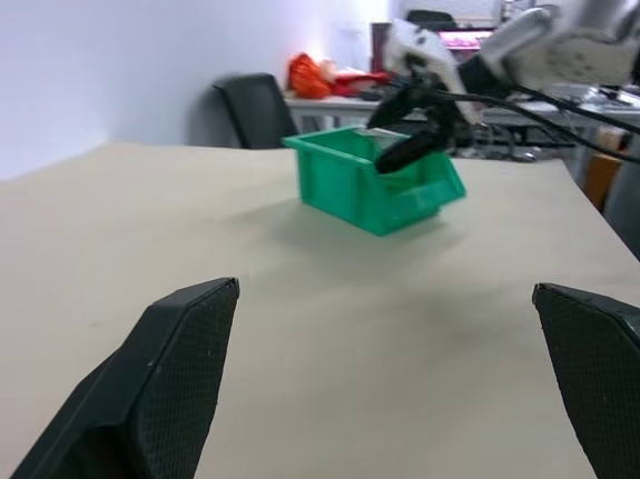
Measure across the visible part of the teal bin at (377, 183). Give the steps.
Actual size ~ 17.3 cm
Opposite edges: (297, 159), (443, 204)
Apparent size = sqrt((443 - 297)**2 + (204 - 159)**2) = 153 px
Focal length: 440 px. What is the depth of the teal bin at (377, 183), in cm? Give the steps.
Depth = focal length * actual size / apparent size = 440 * 17.3 / 153 = 49.8 cm
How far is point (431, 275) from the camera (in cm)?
39.9
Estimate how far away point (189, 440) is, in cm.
7.3
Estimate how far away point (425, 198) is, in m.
0.452
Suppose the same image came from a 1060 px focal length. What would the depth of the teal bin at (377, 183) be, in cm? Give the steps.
Depth = focal length * actual size / apparent size = 1060 * 17.3 / 153 = 119.9 cm
